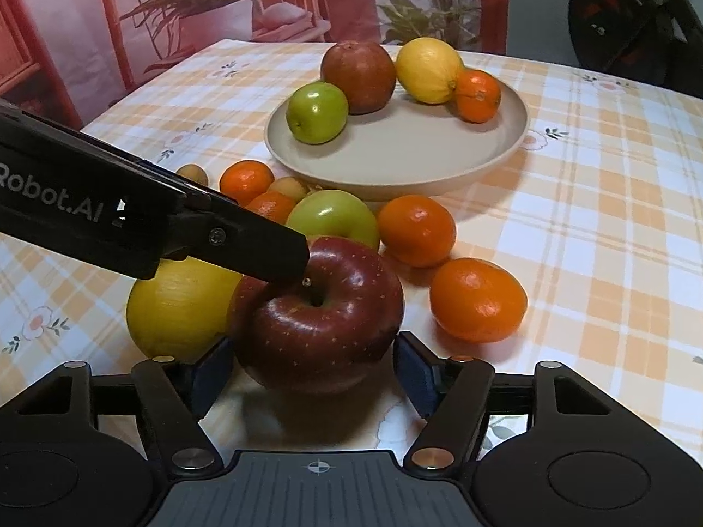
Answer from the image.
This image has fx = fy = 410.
1. From the camera's point of view, does the beige plate seen at x=409, y=147 need to move closer or farther to get to the red apple seen at x=315, y=336?
Closer.
2. Considering only the image's vertical axis, to reach the beige plate seen at x=409, y=147, which way does the red apple seen at x=315, y=336 need to move?
Up.
3. Seen from the wrist camera, is moving the lemon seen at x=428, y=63 toward the red apple seen at x=315, y=336 a move to the right or to the left?
Left.
4. From this view, does the green apple seen at x=319, y=105 appear narrower than 120mm?
Yes.
